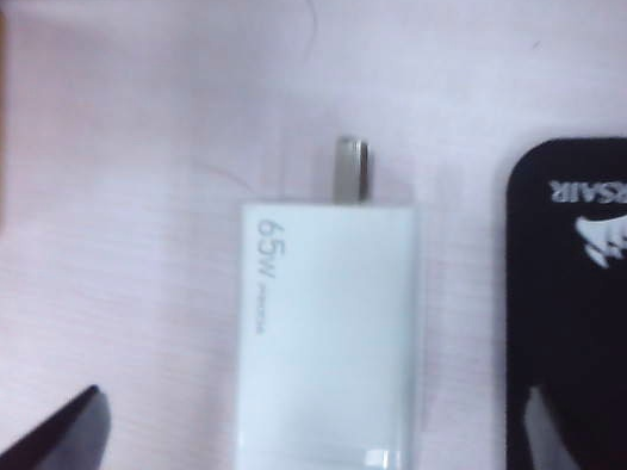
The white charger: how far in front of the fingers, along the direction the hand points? The white charger is 1.4 in ahead.
